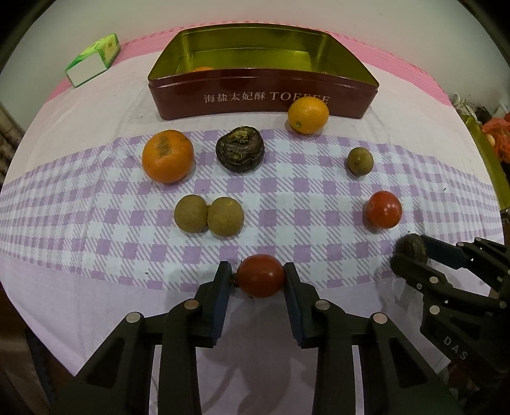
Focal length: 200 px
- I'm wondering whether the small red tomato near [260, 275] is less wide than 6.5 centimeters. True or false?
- true
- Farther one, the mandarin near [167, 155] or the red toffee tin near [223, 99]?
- the red toffee tin
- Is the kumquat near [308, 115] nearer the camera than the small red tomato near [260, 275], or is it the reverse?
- the small red tomato
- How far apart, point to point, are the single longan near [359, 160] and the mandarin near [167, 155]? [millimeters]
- 148 millimeters
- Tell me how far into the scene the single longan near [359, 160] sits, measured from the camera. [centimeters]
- 14.2 centimeters
